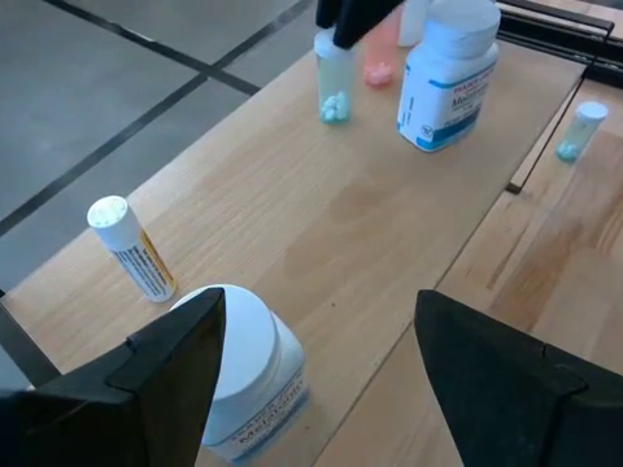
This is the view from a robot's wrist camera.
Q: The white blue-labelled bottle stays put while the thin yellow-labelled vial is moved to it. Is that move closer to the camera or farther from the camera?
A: closer
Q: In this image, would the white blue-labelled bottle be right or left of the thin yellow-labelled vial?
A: right
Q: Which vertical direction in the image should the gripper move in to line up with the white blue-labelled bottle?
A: down
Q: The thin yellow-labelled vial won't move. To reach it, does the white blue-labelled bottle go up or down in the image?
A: up
